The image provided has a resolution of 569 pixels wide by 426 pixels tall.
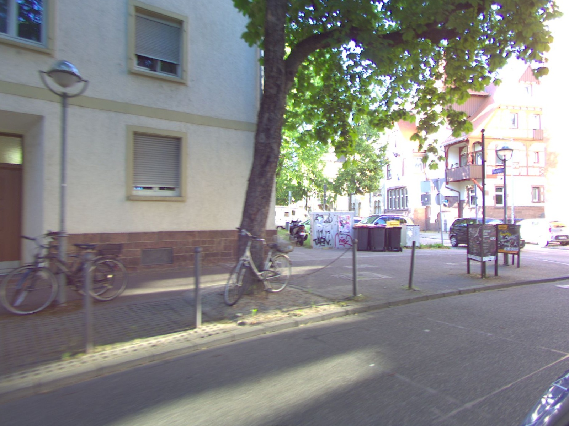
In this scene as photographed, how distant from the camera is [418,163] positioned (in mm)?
42052

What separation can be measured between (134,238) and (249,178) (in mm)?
3916

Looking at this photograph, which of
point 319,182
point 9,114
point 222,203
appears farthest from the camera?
point 319,182

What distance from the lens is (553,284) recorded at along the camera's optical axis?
7943 mm

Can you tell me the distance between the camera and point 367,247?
589 inches

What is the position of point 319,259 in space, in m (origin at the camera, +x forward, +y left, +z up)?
(11.11, -1.11, -1.40)

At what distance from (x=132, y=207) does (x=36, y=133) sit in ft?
8.15

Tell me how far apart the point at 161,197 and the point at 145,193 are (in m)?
0.43

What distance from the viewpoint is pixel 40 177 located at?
24.9ft

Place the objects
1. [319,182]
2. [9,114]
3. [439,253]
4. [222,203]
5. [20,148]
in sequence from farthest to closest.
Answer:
[319,182], [439,253], [222,203], [20,148], [9,114]

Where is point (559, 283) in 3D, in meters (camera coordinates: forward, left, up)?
(7.93, -6.10, -1.51)

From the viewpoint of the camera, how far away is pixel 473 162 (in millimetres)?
33345

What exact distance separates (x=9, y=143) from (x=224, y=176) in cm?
497

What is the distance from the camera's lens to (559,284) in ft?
25.8

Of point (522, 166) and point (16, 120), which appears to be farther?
point (522, 166)

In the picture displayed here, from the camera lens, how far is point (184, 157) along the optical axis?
30.6 ft

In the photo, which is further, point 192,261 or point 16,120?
point 192,261

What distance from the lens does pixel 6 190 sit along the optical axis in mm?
7714

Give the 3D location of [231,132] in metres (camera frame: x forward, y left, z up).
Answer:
(10.04, 1.51, 2.22)

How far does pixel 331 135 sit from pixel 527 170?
33.1 m

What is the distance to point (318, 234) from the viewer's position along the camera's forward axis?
16.0 meters

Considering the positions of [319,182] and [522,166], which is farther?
[319,182]

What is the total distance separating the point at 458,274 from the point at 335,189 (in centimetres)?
2148
